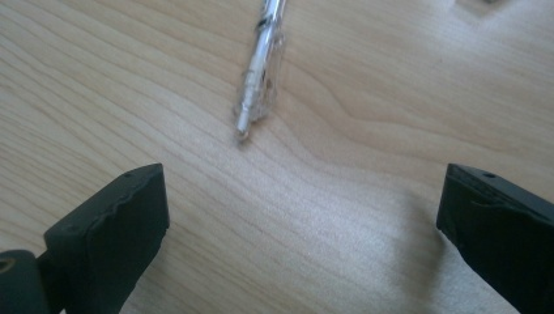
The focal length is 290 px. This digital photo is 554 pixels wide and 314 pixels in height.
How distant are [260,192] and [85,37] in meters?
0.124

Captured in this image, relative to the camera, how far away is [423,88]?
0.126 meters

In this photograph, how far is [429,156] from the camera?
0.113 metres

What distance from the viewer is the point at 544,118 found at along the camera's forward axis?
0.119 m

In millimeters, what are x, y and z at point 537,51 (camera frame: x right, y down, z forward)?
(124, -50, 134)

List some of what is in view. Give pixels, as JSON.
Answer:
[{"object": "thin see-through pen", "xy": [261, 72]}]

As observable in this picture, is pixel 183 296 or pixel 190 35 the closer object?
pixel 183 296

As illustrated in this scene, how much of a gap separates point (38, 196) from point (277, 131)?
9.6 cm

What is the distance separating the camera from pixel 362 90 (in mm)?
127

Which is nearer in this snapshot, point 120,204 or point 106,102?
point 120,204

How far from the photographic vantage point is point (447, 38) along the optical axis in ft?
0.456

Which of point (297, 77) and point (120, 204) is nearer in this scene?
point (120, 204)

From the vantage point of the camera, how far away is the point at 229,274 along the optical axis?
9.5 cm

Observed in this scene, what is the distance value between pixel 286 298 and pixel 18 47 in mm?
174

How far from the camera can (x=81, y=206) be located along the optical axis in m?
0.063

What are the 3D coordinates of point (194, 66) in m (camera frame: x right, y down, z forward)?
(-0.039, -0.043, 0.135)

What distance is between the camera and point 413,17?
5.73 inches

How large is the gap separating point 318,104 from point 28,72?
0.454 ft
